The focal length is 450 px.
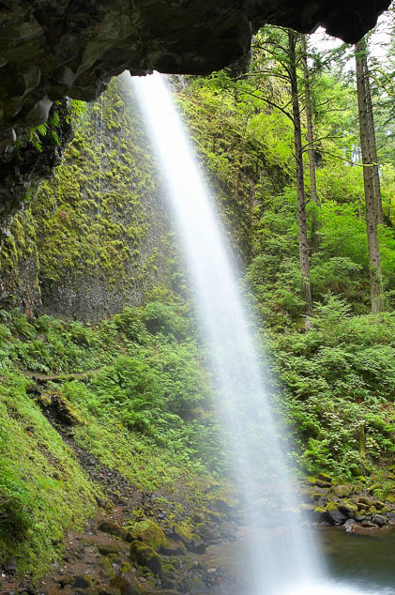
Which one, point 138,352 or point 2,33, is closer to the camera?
point 2,33

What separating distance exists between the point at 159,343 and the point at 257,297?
16.9 ft

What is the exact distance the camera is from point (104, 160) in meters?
19.0

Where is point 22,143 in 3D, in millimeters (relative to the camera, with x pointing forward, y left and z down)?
(5797, 2242, -1965)

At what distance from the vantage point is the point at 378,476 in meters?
11.2

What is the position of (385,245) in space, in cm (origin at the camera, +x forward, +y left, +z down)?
(1945, -791, -215)

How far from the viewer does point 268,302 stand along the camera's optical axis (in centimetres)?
1895

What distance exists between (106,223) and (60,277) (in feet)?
12.0

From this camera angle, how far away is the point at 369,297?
60.5 feet

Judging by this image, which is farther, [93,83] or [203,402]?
[203,402]

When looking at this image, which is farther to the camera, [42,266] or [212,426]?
[42,266]

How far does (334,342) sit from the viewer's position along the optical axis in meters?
14.9

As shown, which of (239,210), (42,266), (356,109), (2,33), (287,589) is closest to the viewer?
(2,33)

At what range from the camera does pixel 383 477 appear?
11.2 metres

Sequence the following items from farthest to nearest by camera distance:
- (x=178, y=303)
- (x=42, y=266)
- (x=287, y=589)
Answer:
(x=178, y=303)
(x=42, y=266)
(x=287, y=589)

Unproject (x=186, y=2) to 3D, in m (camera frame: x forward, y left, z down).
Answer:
(3.78, 0.10, -2.35)

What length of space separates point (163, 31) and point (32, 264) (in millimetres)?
11750

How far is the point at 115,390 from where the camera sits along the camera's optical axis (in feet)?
41.8

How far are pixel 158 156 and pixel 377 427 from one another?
51.3 ft

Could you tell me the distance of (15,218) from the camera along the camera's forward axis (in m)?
14.2

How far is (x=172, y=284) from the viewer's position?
20130 mm

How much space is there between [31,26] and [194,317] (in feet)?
50.6

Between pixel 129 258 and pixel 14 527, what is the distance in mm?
13886
